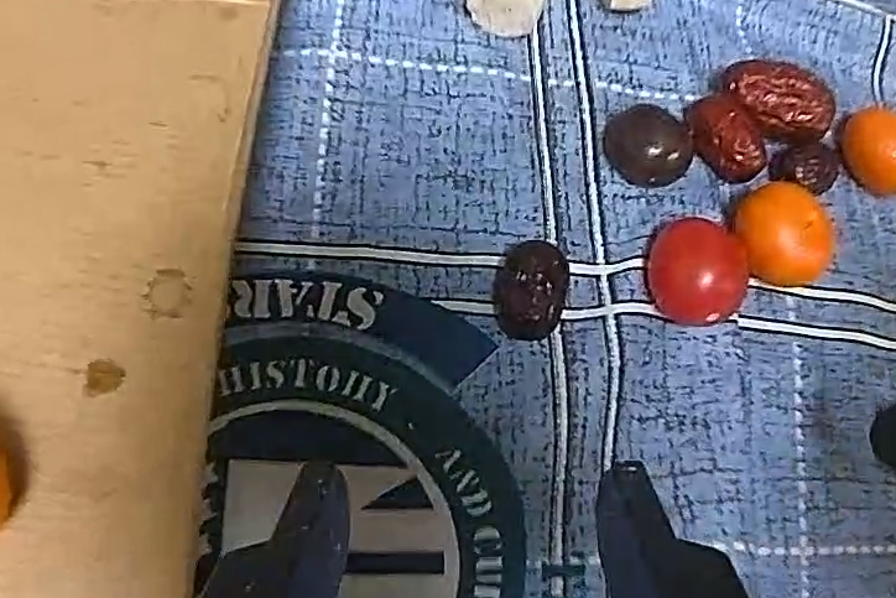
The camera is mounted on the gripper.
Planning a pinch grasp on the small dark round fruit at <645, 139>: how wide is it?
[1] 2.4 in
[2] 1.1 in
[2] 1.1 in
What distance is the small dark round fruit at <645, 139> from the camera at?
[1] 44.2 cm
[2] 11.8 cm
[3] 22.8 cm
[3] 22.8 cm
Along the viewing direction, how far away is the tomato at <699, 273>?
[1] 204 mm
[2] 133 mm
[1] 204 mm
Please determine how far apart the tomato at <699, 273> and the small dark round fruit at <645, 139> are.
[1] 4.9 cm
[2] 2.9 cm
[1] 4.9 cm
